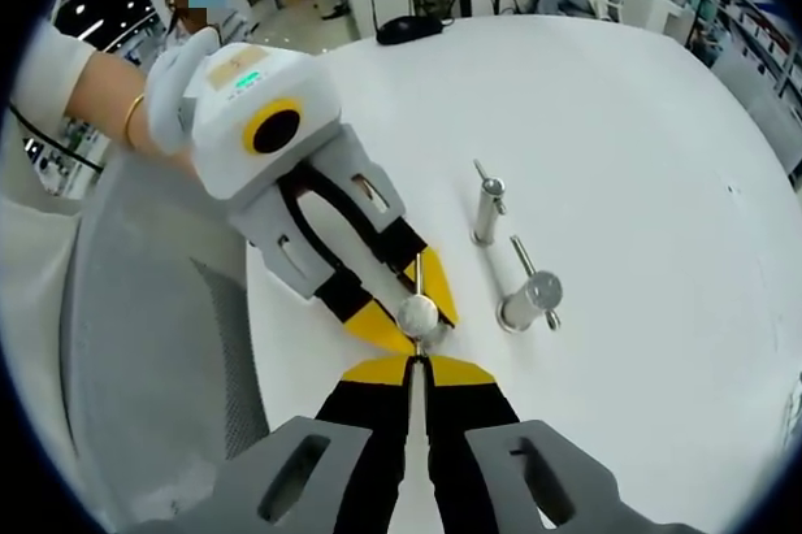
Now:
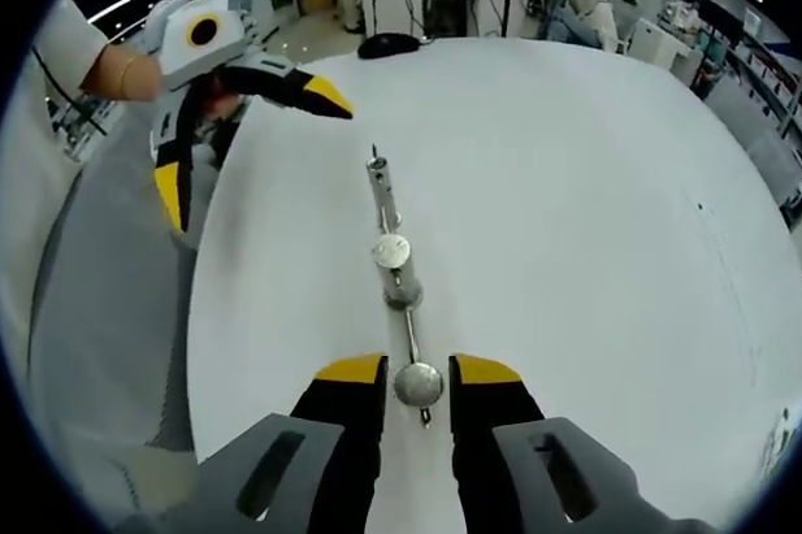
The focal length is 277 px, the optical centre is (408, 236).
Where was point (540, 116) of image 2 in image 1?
[585, 102]
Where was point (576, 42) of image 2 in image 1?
[570, 7]
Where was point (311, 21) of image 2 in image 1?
[289, 13]
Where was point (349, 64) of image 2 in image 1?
[369, 52]
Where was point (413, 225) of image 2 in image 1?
[504, 236]
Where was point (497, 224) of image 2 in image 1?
[579, 226]
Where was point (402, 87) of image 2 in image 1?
[439, 76]
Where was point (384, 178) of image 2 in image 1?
[495, 199]
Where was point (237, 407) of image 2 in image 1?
hidden
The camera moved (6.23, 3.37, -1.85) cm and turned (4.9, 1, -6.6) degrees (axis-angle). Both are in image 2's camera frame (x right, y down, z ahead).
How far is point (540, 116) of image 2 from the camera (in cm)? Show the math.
Match in image 1: (585, 102)
Lens distortion: too large to triangulate
Estimated depth ≈ 28.6 cm
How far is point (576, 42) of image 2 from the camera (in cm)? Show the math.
Match in image 1: (570, 7)
Lens distortion: too large to triangulate
Estimated depth ≈ 131.4 cm
